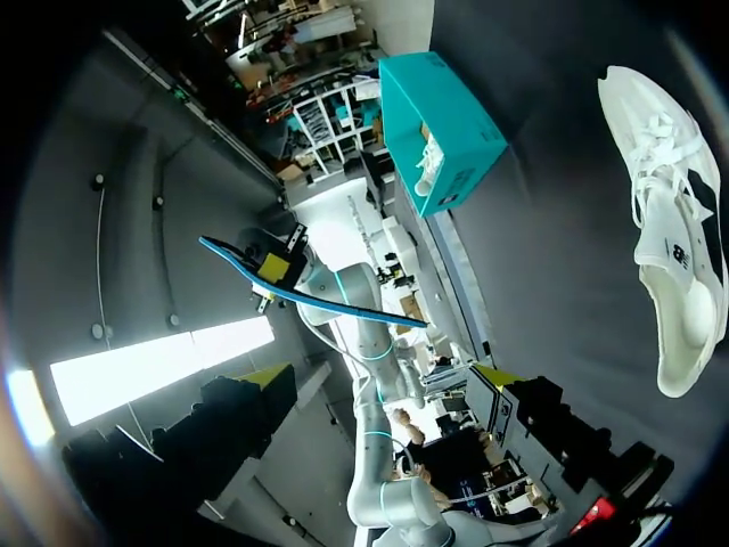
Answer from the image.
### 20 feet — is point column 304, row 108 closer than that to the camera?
Yes.

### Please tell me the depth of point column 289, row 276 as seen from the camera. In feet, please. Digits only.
0.9

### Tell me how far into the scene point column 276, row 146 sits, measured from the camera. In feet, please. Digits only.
9.3

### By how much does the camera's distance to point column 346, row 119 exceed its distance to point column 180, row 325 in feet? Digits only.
4.2

